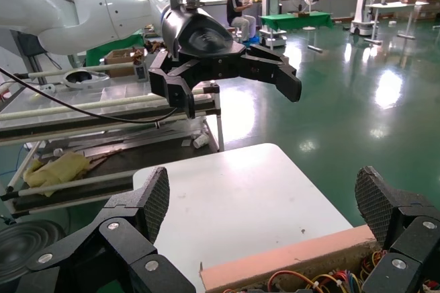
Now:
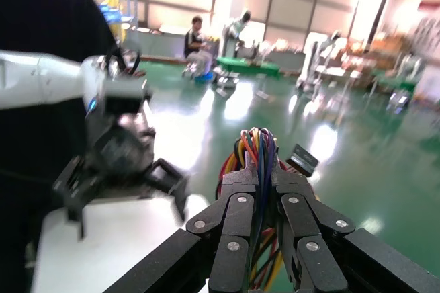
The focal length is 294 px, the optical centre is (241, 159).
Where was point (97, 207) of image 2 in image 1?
[174, 164]
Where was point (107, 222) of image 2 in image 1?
[186, 175]
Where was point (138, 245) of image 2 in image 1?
[221, 193]
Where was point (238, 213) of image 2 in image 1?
on the gripper
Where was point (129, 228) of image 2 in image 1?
[209, 179]
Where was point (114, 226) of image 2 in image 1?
[194, 179]
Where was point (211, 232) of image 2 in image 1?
on the gripper
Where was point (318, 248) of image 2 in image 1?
on the gripper
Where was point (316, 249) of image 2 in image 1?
on the gripper
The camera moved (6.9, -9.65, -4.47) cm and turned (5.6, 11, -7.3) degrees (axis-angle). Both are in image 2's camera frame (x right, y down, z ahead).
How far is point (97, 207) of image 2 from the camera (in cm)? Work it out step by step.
Match in image 1: (174, 164)
Lens distortion: small
With the camera's turn undone = (174, 164) rotated by (-5.6, -11, 7.3) degrees = (109, 181)
Parallax in y = 181 - 207 = -26 px
Pixels from centre = 181 - 159 = 22 px
Depth = (focal length * move down - pixels from centre * move ahead) / parallax = (294 * (-9.65) - 22 * (-4.47)) / (-26) = (-2837.1 - (-98.34)) / (-26) = -2738.76 / (-26) = 105.3 cm
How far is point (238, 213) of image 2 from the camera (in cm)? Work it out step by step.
Match in image 1: it moves with the camera, so can't triangulate
Depth: about 10.7 cm
